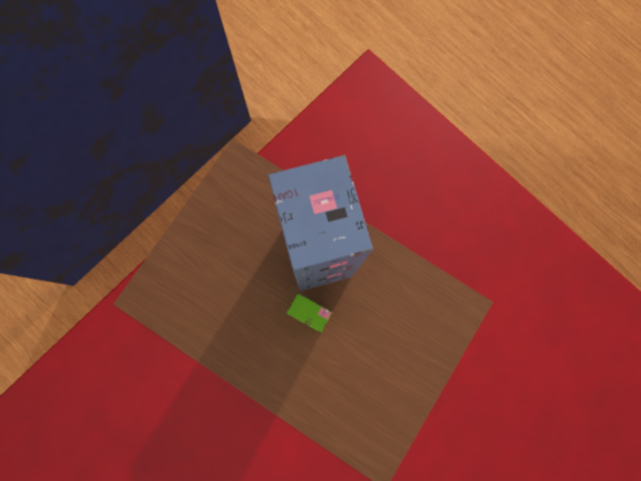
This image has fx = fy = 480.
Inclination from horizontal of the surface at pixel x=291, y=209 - 0 deg
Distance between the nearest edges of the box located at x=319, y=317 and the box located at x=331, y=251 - 0.7 centimetres
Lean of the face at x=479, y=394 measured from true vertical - 90 deg
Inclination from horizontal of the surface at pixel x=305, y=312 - 0 deg
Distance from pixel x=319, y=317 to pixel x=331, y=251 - 11.4 centimetres
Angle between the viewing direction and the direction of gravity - 10 deg
